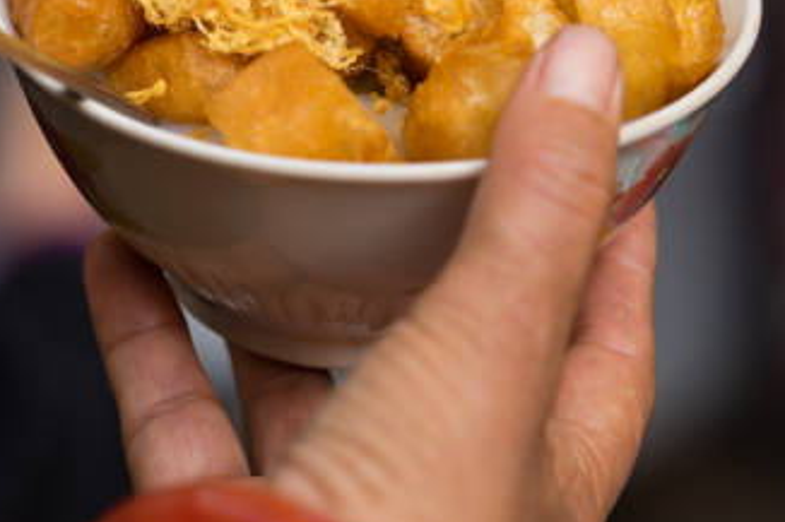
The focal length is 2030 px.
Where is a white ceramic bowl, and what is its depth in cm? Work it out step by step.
Location: (321, 215)
Endpoints: (90, 193), (733, 78)
Size in the image = √((733 - 90)² + (193 - 78)²) = 653 px
Real size ≈ 10.3 cm
Distance from the camera = focal length × real size / size in the image = 2030 × 10.3 / 653 = 32.0 cm
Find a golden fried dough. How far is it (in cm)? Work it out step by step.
Location: (297, 111)
Endpoints: (220, 90), (391, 140)
Size in the image = √((391 - 220)² + (140 - 90)²) = 178 px
Real size ≈ 2.7 cm
Distance from the camera = focal length × real size / size in the image = 2030 × 2.7 / 178 = 30.8 cm
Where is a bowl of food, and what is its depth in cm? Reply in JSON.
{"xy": [343, 25], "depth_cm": 33.4}
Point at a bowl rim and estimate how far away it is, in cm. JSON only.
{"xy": [372, 169], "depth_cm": 30.1}
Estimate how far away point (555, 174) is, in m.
0.295
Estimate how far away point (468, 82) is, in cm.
30.9
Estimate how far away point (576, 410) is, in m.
0.375
